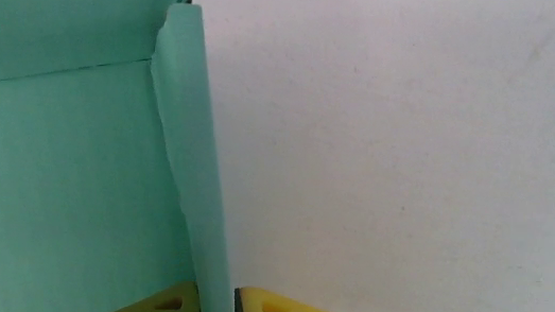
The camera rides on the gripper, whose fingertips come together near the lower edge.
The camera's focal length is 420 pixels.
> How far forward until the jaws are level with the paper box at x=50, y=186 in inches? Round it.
1 inch
